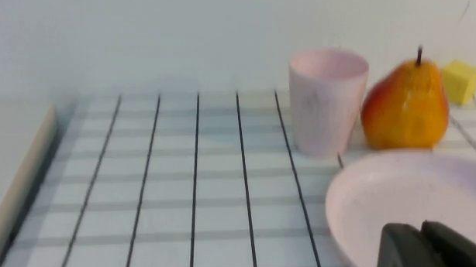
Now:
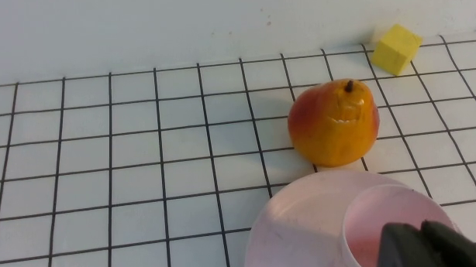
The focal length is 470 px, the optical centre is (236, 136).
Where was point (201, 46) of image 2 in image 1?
[278, 71]
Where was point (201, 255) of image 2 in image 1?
[281, 212]
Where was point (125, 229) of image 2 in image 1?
[208, 193]
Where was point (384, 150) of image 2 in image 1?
[457, 151]
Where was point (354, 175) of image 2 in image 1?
[430, 157]
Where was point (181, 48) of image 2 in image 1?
[261, 71]
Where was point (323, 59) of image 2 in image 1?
hidden
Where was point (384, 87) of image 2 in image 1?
hidden
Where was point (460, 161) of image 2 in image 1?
out of view
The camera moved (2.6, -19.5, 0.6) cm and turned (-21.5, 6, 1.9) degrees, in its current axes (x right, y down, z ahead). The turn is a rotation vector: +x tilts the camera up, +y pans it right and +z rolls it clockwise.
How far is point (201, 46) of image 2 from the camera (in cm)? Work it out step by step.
Same point in image 1: (278, 71)
Lens distortion: small
Without the rotation = (278, 71) rotated by (21.5, -6, -1.9) degrees = (225, -129)
Shift in y = -129 - 46 = -175 px
Pixels from centre = -129 - 136 = -265 px
Depth = (focal length × move down - pixels from centre × move ahead) / shift = (470 × (-19.5) - (-265) × 0.6) / (-175) = (-9165 - (-159)) / (-175) = -9006 / (-175) = 51.5 cm
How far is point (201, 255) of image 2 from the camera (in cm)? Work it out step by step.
Same point in image 1: (281, 212)
Lens distortion: small
Without the rotation = (281, 212) rotated by (21.5, -6, -1.9) degrees = (231, 33)
Shift in y = 33 - 255 = -222 px
Pixels from centre = 33 - 136 = -103 px
Depth = (focal length × move down - pixels from centre × move ahead) / shift = (470 × (-19.5) - (-103) × 0.6) / (-222) = (-9165 - (-61.8)) / (-222) = -9103.2 / (-222) = 41.0 cm
